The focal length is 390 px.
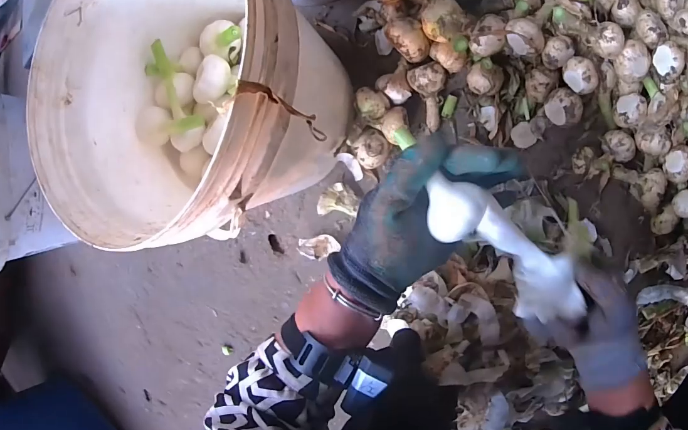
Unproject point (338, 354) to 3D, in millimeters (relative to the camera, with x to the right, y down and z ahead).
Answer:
(-8, 116, 308)

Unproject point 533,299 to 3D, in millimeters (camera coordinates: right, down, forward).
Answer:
(136, 67, 257)

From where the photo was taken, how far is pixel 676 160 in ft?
1.247

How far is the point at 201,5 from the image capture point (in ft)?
1.385

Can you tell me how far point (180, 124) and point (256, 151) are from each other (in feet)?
0.838

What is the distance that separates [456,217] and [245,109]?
0.165 metres

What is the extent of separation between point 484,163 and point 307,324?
0.616 ft

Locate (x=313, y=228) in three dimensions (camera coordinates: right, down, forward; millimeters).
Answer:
(-48, 21, 611)

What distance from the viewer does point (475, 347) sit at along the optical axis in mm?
479

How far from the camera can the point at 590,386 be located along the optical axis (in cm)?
28.4

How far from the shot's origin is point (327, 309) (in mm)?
309

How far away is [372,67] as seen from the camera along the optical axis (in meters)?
0.538

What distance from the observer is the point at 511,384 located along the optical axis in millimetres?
504

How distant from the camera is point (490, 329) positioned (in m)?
0.460

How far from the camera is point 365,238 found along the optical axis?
0.286 meters

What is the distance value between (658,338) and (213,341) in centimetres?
81.0

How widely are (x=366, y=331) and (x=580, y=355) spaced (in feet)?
0.627
